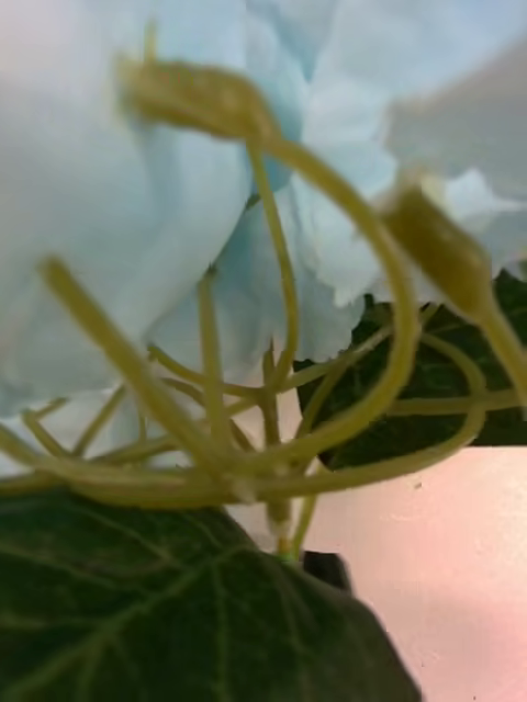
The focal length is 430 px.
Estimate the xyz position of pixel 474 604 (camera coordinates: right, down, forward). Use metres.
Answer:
(0.060, 0.071, 0.119)

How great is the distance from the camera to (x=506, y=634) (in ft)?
0.40

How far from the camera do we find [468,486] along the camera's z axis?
111mm

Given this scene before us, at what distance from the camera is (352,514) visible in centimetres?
11.1

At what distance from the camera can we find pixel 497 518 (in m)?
0.11

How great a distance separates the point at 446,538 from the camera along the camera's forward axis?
11.4 centimetres

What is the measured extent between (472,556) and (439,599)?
16mm

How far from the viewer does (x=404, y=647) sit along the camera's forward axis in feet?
0.40

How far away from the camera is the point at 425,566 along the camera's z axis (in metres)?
0.12

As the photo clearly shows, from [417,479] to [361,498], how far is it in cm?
1.5

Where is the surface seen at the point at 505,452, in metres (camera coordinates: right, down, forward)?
(0.062, 0.026, 0.109)

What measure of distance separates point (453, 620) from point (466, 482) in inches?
1.71

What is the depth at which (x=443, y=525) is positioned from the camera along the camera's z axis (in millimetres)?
113

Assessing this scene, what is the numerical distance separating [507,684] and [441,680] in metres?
0.02

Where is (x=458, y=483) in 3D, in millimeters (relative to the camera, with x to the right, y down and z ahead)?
(51, 34, 110)

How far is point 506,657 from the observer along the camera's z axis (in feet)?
0.41
